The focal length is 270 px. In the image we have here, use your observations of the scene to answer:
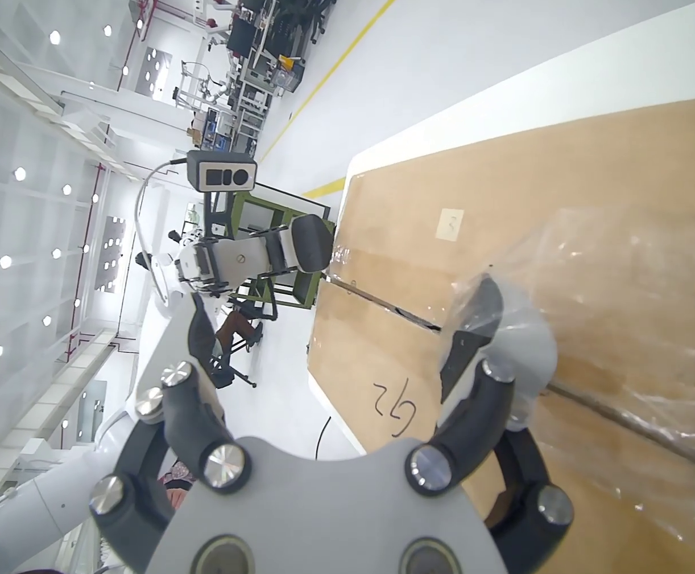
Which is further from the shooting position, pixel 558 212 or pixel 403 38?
pixel 403 38

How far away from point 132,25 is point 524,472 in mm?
8154

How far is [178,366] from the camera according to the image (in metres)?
0.079

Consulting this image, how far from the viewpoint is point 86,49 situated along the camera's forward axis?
3.753 metres

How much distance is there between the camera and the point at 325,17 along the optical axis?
3393mm

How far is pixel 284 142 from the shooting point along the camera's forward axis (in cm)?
394.5

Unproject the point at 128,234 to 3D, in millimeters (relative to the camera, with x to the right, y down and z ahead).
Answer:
(-4805, -1130, 5570)

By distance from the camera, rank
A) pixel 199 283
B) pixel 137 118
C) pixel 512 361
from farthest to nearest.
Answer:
1. pixel 137 118
2. pixel 199 283
3. pixel 512 361

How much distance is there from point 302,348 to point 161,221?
527.0cm

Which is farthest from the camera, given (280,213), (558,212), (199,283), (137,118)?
(137,118)

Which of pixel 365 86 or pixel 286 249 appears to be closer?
pixel 286 249

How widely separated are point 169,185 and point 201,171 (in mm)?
6884

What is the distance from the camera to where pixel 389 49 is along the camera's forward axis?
199.0cm

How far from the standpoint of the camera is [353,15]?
8.779 ft

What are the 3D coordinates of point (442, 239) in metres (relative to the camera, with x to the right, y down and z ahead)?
(0.061, -0.031, 0.177)

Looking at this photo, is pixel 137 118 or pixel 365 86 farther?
pixel 137 118

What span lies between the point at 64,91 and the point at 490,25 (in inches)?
228.98

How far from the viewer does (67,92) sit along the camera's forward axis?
3.554 metres

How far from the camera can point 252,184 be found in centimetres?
29.7

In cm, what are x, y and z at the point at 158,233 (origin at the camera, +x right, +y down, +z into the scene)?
(-415.0, -116.4, 563.1)

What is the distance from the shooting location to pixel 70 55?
3489 millimetres

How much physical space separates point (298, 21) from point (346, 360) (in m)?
5.030

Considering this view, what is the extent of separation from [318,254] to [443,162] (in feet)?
0.477
